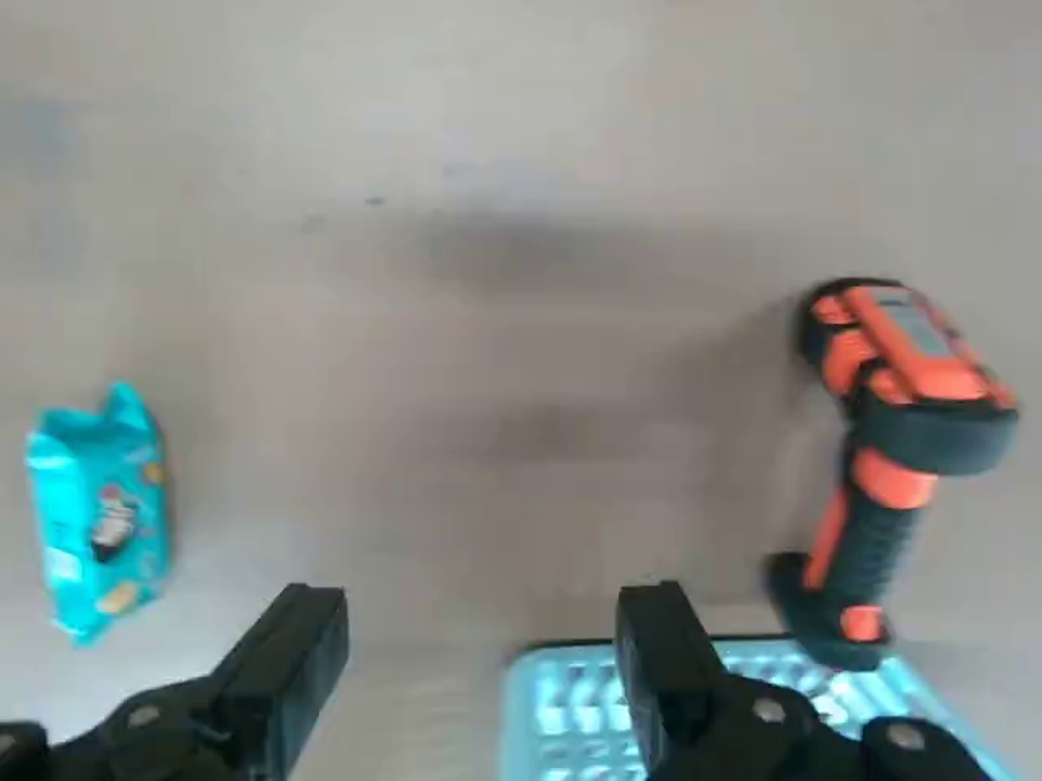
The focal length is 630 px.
Length of the teal chip packet (longest side)?
Approx. 10.9 cm

